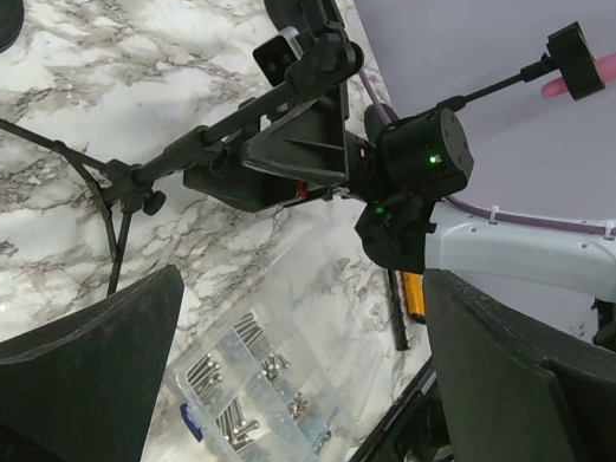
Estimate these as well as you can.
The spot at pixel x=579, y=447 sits 6.0 cm from the camera.
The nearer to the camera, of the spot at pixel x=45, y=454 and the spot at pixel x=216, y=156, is the spot at pixel x=45, y=454.
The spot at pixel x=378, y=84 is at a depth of 84.0 cm.
